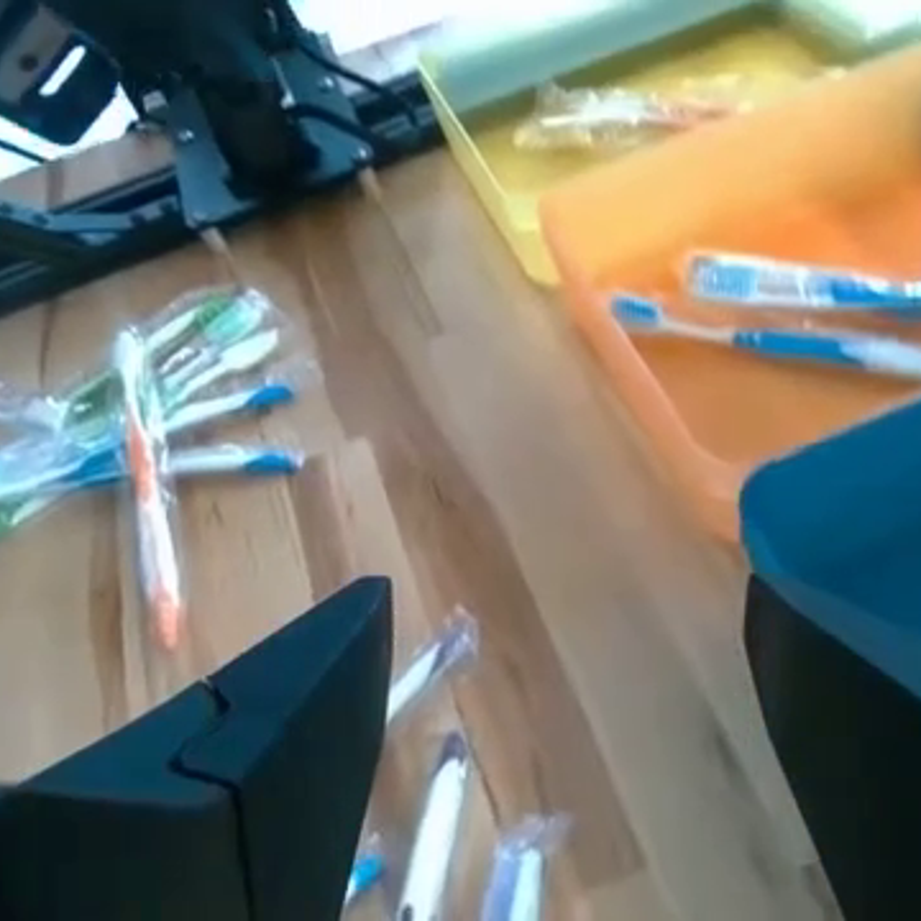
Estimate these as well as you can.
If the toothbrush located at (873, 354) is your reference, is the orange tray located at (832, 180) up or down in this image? Up.
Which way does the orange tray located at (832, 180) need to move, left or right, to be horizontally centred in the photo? Left.
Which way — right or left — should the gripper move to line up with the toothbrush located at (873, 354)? Right.
